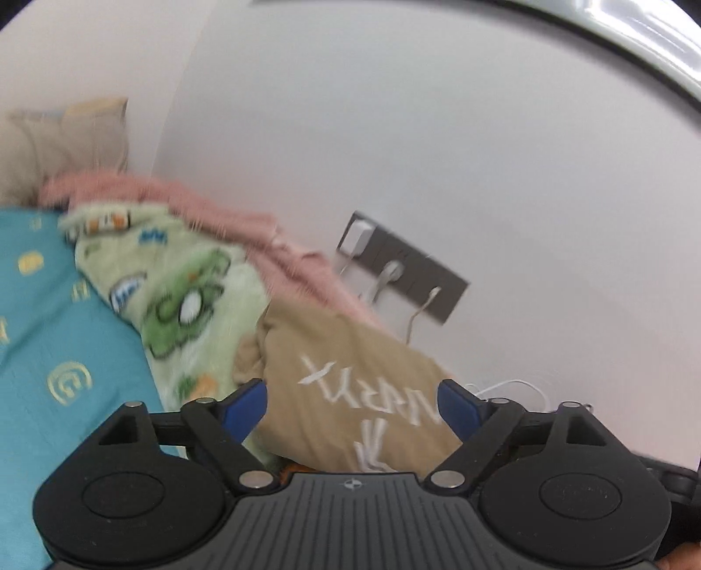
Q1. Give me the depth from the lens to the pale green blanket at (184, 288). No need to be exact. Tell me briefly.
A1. Maybe 44 centimeters.

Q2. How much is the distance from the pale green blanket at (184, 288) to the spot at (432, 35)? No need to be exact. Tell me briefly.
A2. Best guess: 64 centimeters.

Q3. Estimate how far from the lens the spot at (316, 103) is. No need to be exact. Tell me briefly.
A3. About 63 centimeters from the camera.

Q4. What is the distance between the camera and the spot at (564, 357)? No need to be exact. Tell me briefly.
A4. The camera is 46 centimeters from the spot at (564, 357).

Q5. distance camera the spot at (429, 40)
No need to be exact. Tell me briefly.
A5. Somewhere near 47 centimeters.

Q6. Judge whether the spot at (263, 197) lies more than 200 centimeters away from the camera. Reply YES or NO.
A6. NO

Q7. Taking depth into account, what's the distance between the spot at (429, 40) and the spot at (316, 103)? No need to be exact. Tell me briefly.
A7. It comes to 29 centimeters.

